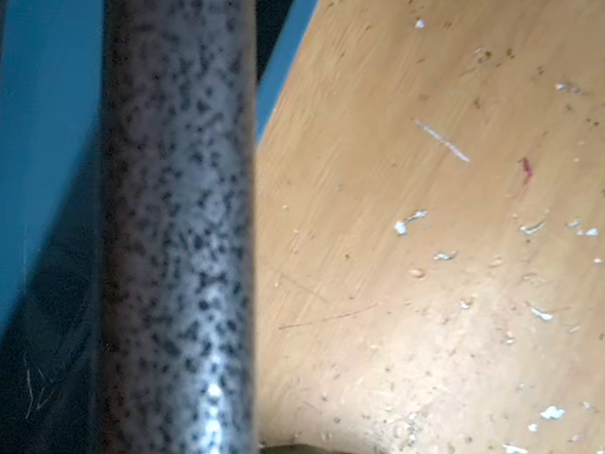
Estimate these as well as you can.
From this vantage point, how far off is point [570, 445]? Roughly is fine.
294 millimetres

Measure how far point [3, 12] and point [470, 87] are from each other. Roughly is fine.
209 millimetres

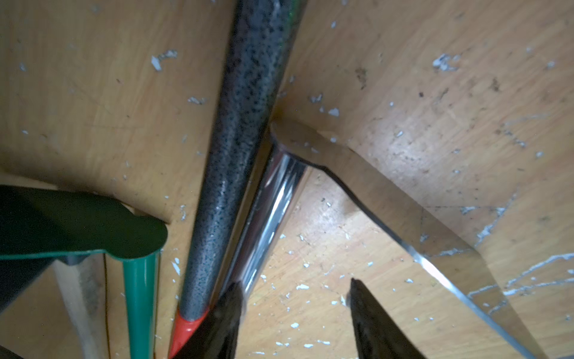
From this vantage point, how far off is point [370, 156]? Roughly is fine.
102 millimetres

Measure how far point [431, 34] and point [370, 90] are from each other. Roughly is fine.
27 millimetres

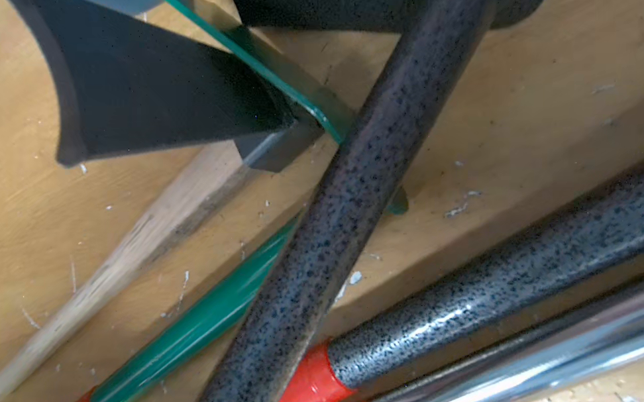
From this vantage point, how far off is point [249, 226]? Roughly is fine.
233 millimetres

Measure how far point [330, 13] and point [53, 185] are from each other. Roughly is fine.
251 millimetres

